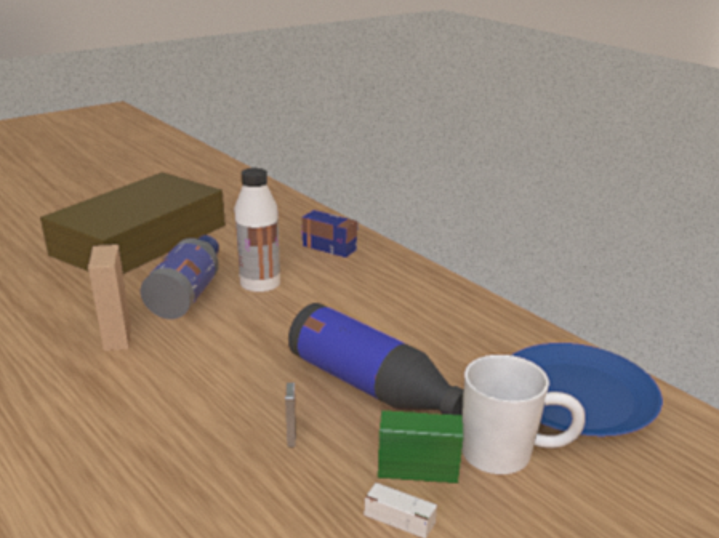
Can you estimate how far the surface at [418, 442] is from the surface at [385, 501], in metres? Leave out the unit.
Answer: 0.06
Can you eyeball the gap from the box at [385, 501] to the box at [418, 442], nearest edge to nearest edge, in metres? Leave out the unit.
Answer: 0.03
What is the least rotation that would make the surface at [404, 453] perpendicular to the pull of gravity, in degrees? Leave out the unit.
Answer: 90
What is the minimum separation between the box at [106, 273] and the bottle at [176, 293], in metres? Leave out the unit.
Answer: 0.02
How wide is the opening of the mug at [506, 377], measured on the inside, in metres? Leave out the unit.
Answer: 0.07
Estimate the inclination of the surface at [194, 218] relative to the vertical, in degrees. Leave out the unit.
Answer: 0
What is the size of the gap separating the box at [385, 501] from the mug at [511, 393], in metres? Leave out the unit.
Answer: 0.08
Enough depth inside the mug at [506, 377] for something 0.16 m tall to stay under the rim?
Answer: Nope.
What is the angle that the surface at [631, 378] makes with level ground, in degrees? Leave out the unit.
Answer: 26
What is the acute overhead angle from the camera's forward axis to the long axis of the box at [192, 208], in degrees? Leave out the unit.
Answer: 33
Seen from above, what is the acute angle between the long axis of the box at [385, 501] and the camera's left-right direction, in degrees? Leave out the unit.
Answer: 28
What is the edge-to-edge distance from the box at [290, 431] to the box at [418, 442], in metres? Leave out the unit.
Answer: 0.08
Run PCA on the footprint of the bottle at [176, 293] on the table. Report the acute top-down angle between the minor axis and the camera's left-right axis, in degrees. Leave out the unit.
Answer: 11
